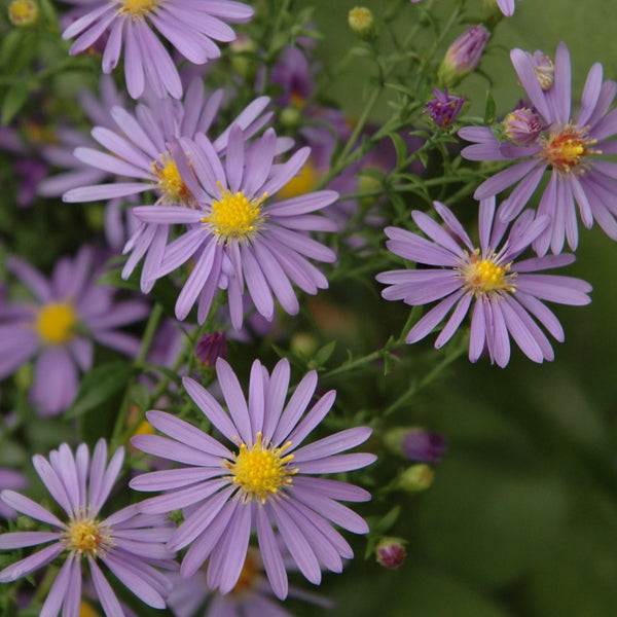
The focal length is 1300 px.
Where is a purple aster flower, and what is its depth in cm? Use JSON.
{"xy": [256, 478], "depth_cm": 14.1}
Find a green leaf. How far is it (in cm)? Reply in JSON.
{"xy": [100, 387], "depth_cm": 16.1}
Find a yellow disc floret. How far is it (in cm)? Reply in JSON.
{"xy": [261, 469], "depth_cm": 14.1}
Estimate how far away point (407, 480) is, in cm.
15.8
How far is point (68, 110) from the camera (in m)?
0.21
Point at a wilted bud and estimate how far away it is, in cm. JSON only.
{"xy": [464, 55], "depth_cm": 15.2}
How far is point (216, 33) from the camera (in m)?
0.15
